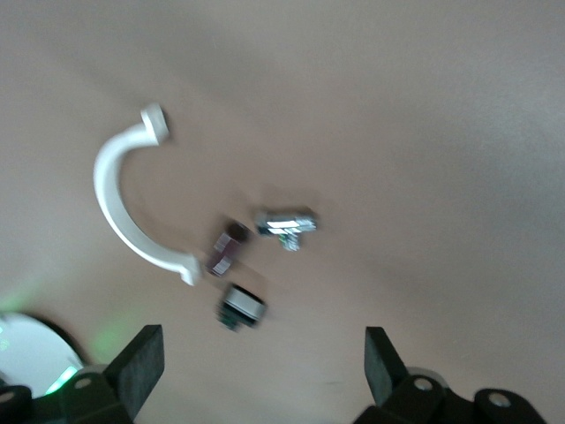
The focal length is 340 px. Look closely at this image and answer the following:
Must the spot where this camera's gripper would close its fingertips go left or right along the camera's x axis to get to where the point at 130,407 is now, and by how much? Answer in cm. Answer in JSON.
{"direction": "left", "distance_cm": 4.5}

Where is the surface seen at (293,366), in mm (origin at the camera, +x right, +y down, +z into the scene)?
(11, 208, 471)

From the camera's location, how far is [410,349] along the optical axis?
0.409 m

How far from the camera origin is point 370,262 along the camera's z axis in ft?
1.188

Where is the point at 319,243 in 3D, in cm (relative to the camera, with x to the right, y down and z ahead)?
(3.6, 2.9, 36.4)

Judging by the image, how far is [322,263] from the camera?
37.6 cm

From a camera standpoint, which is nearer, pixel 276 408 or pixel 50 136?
pixel 50 136

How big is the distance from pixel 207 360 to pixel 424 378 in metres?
0.460

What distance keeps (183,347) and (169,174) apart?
279 mm

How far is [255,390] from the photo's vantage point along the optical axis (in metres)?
0.519

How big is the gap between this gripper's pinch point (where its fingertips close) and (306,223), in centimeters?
18.4

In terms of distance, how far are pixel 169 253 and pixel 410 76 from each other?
0.316 metres

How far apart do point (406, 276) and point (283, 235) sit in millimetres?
137

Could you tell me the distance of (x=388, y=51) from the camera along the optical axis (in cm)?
26.4

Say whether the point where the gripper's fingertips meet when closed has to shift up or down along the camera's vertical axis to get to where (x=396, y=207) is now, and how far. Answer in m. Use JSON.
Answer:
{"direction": "up", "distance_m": 0.070}

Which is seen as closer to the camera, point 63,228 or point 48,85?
point 48,85

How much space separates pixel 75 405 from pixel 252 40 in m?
0.273

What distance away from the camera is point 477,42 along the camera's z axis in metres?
0.249

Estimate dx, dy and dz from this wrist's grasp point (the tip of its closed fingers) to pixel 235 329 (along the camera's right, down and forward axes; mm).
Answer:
(-54, 83, 274)

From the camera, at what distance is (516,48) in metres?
0.246

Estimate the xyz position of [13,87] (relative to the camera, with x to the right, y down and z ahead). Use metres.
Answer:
(-0.282, -0.133, 0.352)

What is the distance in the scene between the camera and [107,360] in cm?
56.7

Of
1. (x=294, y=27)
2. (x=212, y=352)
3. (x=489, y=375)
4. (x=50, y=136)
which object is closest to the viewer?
(x=294, y=27)

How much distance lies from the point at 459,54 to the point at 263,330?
37.2 centimetres

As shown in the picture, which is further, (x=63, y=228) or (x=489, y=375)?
(x=63, y=228)

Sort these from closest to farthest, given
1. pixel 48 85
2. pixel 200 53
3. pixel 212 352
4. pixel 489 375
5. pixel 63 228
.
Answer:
pixel 200 53
pixel 48 85
pixel 489 375
pixel 63 228
pixel 212 352

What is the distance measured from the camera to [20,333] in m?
0.524
